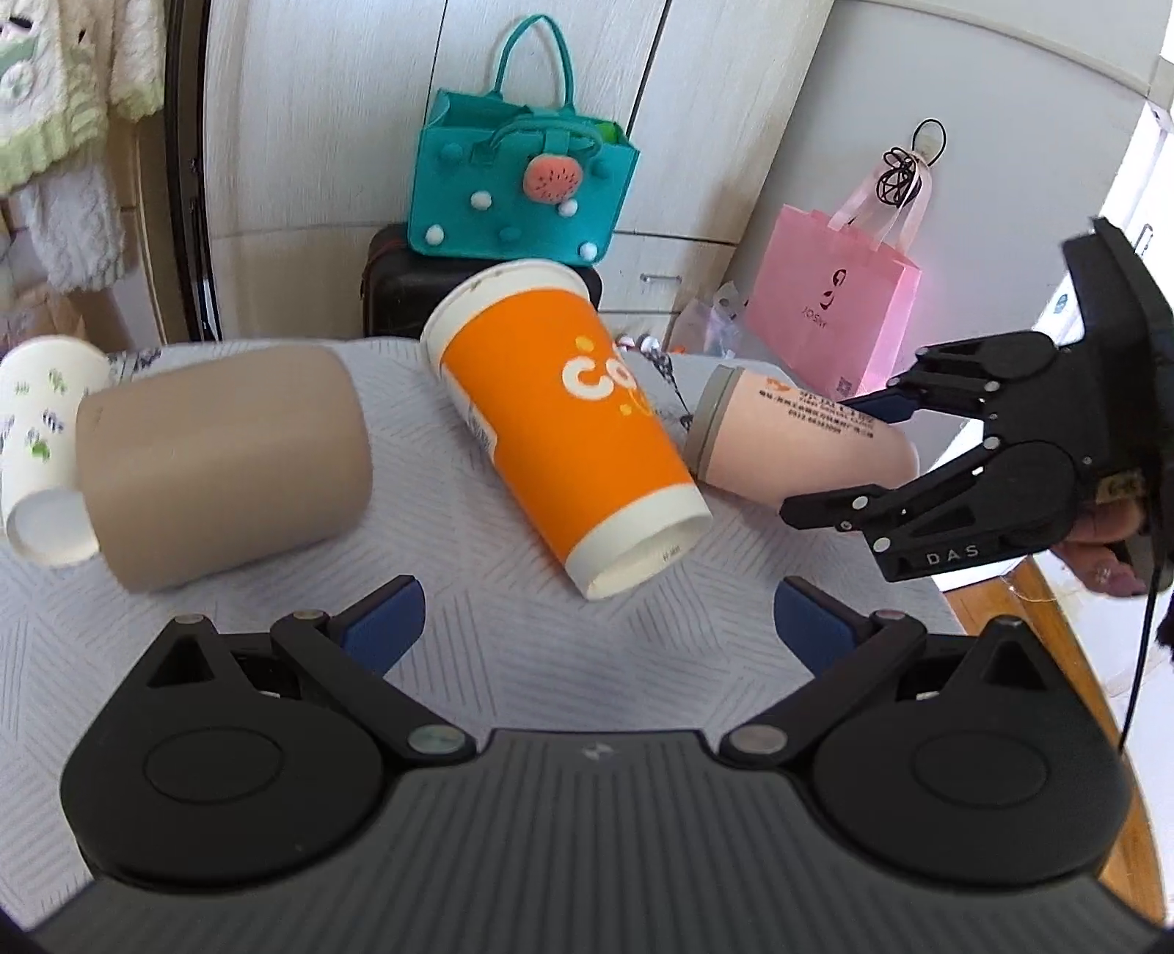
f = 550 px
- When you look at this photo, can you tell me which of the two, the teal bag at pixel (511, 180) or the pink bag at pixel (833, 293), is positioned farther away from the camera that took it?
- The pink bag.
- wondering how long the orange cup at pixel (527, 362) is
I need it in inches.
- 5.9 inches.
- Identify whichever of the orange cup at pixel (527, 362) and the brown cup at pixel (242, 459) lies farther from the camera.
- The orange cup.
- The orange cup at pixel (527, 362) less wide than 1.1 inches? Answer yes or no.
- No.
